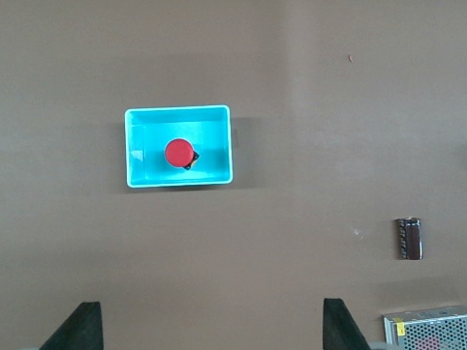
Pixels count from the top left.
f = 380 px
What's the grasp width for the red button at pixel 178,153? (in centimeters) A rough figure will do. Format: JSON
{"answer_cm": 4}
